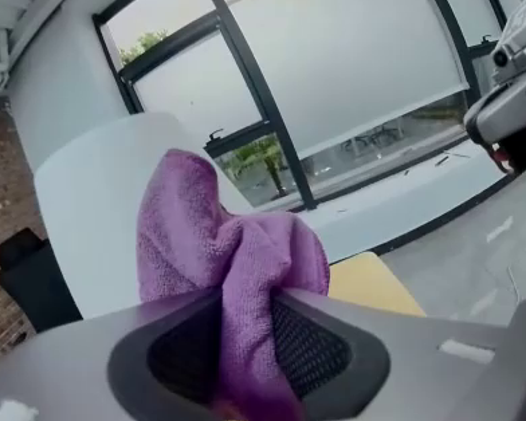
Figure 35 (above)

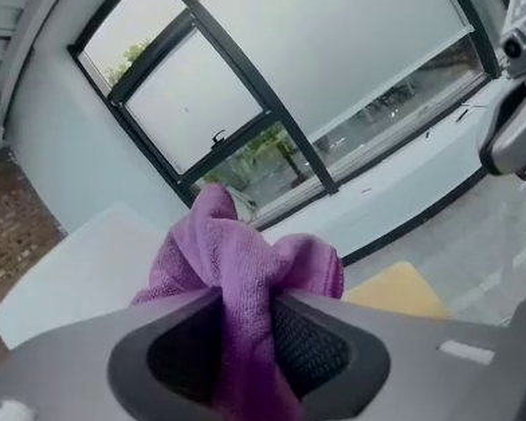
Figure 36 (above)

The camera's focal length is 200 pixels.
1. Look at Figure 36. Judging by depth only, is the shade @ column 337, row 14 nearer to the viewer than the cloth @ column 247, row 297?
No.
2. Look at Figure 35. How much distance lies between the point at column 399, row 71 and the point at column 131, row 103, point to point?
roughly 197.6 cm
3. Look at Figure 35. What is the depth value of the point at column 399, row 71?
I'd estimate 113.1 cm.
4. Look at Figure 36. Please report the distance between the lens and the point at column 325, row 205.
Roughly 130.3 cm from the viewpoint.
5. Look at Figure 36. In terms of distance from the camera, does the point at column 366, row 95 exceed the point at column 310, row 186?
No.
